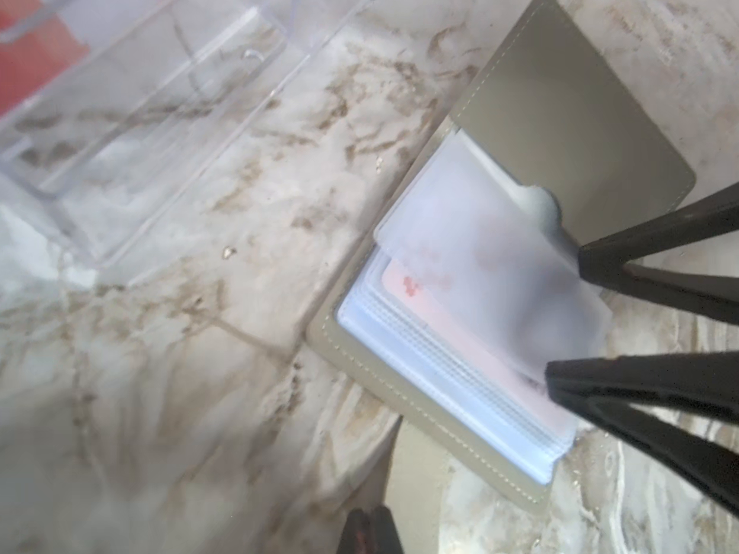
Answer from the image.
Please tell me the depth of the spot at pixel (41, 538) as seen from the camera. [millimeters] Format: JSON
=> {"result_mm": 85}
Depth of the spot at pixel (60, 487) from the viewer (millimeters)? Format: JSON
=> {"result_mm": 88}
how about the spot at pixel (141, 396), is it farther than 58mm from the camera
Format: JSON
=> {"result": true}
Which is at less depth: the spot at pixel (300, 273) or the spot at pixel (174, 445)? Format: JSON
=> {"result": "spot at pixel (174, 445)"}
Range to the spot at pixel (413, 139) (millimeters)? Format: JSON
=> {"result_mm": 160}
